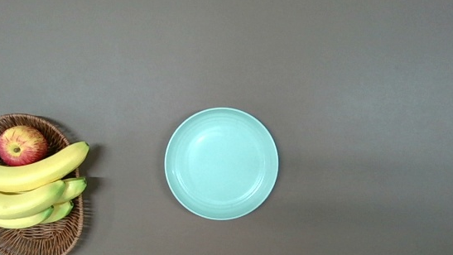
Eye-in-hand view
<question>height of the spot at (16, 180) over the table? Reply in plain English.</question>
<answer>Relative to the table, the height of the spot at (16, 180) is 9.0 centimetres.</answer>
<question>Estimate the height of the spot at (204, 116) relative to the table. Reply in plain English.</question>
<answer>Measured up from the table, the spot at (204, 116) is at 1.6 centimetres.</answer>
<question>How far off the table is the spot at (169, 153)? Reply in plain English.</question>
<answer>Relative to the table, the height of the spot at (169, 153) is 1.9 centimetres.</answer>
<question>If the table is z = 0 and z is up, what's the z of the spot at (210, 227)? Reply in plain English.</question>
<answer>Relative to the table, the height of the spot at (210, 227) is 0.0 centimetres.</answer>
